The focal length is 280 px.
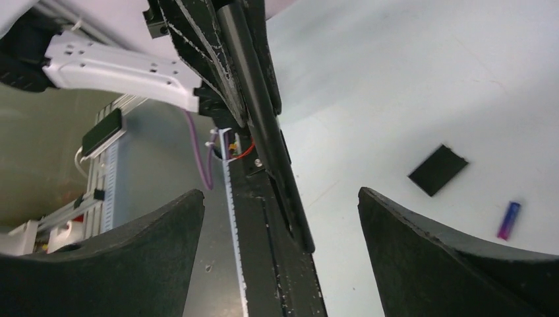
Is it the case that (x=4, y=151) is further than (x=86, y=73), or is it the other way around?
(x=4, y=151)

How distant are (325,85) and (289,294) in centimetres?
33.8

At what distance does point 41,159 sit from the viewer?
1.453 m

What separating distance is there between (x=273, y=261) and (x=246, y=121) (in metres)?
0.316

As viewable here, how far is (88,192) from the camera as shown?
716 millimetres

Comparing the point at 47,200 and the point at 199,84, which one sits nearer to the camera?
the point at 199,84

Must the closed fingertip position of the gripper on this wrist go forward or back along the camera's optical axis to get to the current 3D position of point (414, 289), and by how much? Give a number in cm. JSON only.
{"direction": "back", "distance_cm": 6.3}

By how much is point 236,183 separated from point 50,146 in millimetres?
1477

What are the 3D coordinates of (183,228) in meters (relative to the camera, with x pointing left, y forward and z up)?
(0.040, 0.115, -0.028)

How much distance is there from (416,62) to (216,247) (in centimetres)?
44.0

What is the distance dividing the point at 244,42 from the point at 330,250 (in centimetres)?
32.4

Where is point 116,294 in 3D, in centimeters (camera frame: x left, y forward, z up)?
(4.1, 6.9, -3.3)

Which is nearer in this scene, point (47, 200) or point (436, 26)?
point (436, 26)

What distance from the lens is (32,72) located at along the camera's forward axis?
35.6 centimetres

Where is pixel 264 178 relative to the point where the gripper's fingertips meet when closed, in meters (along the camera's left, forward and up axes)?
(0.029, 0.336, -0.015)

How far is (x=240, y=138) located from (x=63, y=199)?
1.637 m

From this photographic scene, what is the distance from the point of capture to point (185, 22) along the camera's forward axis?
17.0cm

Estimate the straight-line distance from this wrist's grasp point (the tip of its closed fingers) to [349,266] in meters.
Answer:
0.274

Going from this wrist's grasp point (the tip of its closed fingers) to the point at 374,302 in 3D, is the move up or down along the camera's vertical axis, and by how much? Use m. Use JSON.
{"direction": "down", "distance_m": 0.158}

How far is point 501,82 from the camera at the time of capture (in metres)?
0.358

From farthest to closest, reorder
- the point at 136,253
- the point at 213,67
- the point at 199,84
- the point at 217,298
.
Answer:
the point at 217,298
the point at 199,84
the point at 213,67
the point at 136,253

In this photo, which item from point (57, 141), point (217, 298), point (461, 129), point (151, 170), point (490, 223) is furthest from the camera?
point (57, 141)

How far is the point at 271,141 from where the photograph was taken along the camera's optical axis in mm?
157

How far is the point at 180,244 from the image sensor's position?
0.113 meters

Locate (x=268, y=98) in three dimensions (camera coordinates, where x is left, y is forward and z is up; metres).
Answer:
(0.007, 0.155, 0.034)

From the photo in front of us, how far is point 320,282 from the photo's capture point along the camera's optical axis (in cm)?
38.8

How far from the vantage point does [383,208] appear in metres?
0.111
